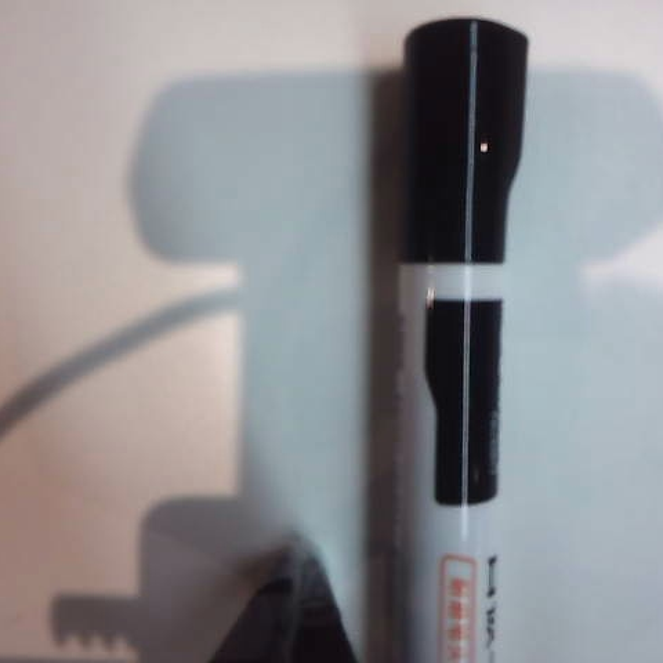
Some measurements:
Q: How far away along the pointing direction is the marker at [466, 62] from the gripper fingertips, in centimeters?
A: Approx. 2.3 cm
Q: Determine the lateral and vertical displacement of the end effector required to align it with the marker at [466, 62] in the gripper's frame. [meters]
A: 0.022 m right; 0.069 m up
